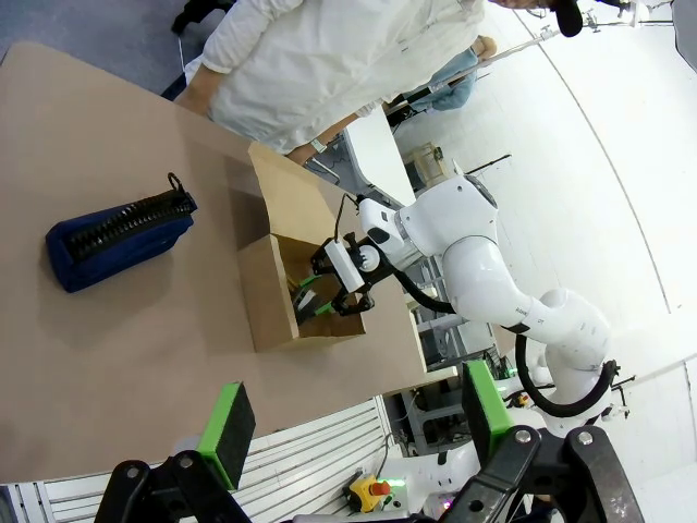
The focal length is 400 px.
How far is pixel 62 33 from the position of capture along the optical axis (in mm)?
1163

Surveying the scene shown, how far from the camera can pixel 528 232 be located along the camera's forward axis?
4024 millimetres

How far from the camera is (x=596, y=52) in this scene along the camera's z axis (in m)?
3.61

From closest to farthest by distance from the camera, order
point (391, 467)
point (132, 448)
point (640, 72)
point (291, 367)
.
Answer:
point (132, 448), point (291, 367), point (391, 467), point (640, 72)

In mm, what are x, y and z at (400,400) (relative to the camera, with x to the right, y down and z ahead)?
(374, 987, 2814)

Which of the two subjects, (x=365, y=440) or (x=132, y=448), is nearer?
(x=132, y=448)

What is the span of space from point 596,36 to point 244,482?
5.45 metres

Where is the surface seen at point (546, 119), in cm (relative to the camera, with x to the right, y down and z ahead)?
(226.6, -171.3, 395.6)

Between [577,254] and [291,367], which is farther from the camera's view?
[577,254]

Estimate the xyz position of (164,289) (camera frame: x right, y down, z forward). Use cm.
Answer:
(-26.4, 3.1, 52.2)

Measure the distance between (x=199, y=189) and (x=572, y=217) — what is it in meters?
4.12

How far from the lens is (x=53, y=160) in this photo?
407mm

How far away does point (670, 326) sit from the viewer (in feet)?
9.97

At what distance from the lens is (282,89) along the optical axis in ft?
2.45

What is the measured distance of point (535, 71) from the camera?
4.03 metres

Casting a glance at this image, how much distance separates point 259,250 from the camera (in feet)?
2.13

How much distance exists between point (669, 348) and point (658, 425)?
0.82 m

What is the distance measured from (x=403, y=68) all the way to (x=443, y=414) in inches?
92.11

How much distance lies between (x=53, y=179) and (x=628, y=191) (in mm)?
4584

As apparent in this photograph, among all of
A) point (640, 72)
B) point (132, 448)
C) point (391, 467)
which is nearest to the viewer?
point (132, 448)

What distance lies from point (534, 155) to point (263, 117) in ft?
13.27

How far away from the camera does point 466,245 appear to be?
0.55 m

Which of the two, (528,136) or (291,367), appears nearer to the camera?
(291,367)
